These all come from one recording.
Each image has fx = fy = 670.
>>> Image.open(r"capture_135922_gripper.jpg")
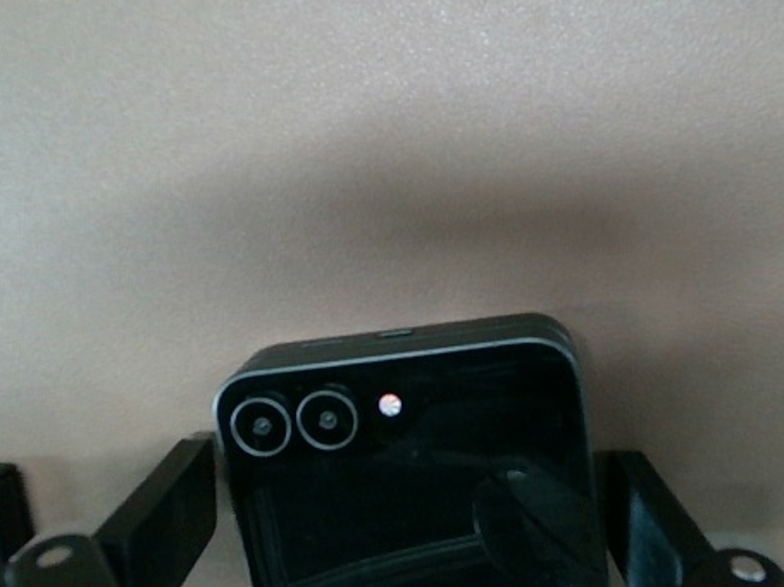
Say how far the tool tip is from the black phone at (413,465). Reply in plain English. Something like 1.5 inches.
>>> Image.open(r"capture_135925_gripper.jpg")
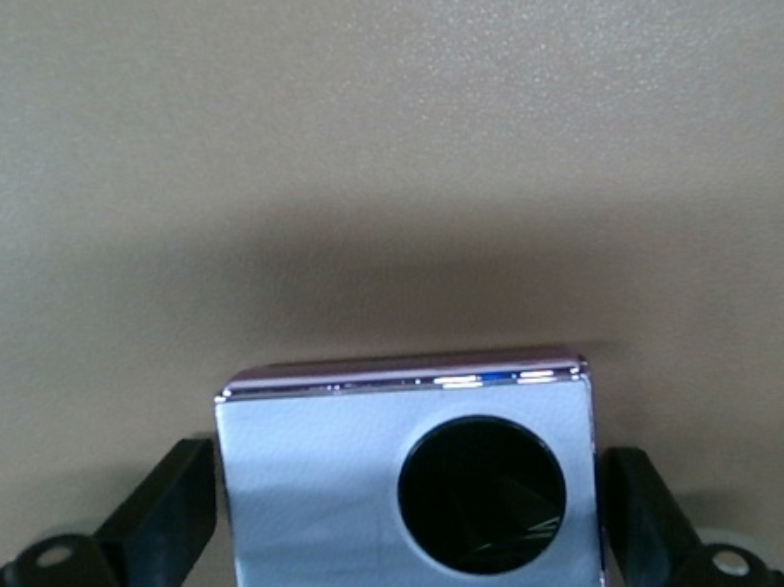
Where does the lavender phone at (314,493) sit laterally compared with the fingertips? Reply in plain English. About 0.7 inches to the left.
